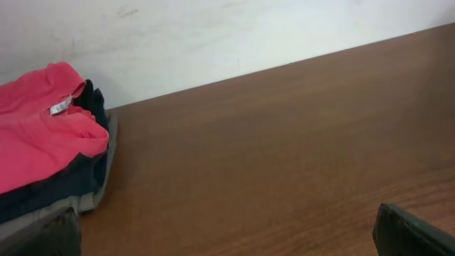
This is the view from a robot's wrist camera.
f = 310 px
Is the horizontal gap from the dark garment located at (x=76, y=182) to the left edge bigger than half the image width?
no
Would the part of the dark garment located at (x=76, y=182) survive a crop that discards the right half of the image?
yes
